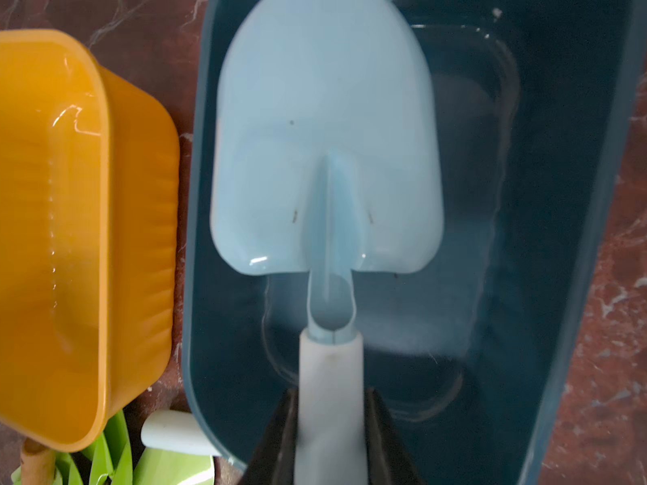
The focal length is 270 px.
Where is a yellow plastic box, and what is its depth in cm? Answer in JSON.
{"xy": [64, 142], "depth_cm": 24.2}
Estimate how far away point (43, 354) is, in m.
0.235
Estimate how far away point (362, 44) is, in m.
0.078
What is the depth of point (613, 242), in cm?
14.4
